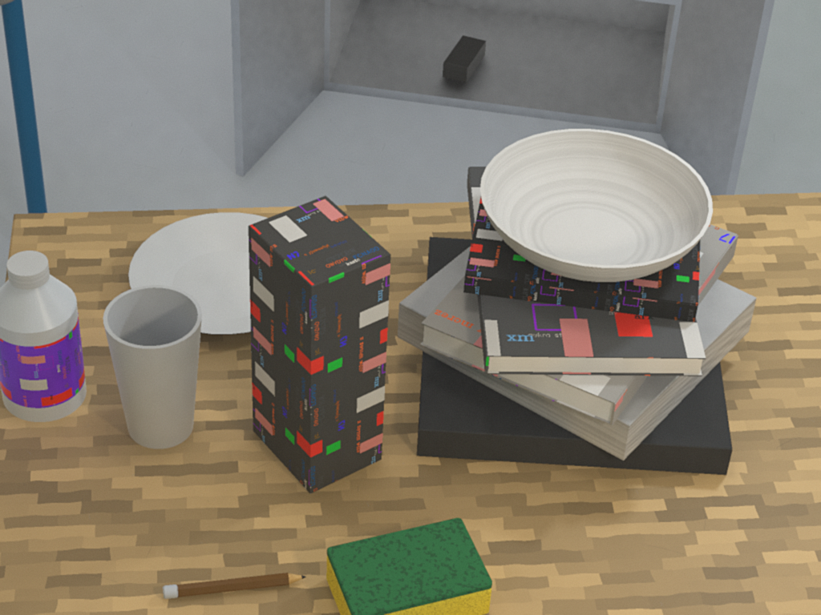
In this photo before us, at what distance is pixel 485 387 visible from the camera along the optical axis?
132.4cm

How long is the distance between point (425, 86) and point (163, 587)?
177.7 cm

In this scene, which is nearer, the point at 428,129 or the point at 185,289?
the point at 185,289

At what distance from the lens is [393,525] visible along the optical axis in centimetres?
125.0

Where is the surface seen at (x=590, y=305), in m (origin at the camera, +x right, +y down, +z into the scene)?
(0.135, -0.002, 1.278)

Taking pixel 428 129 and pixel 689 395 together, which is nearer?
pixel 689 395

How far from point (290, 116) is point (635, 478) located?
62.04 inches

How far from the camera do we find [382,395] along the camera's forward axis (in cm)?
125.5

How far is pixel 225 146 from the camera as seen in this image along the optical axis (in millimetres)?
2728

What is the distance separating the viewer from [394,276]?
1470mm

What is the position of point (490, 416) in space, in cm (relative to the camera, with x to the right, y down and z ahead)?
(6.1, 8.4, 129.9)

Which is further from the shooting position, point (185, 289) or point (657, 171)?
point (185, 289)

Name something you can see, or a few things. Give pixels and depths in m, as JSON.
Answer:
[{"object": "box", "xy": [318, 341], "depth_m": 1.175}, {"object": "bowl", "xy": [596, 203], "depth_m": 1.345}]

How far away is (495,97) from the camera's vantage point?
111.78 inches

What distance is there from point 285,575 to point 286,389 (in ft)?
0.442

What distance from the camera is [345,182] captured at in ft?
8.747

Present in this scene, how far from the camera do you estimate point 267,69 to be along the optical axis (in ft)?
8.607

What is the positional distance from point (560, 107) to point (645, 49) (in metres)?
0.254
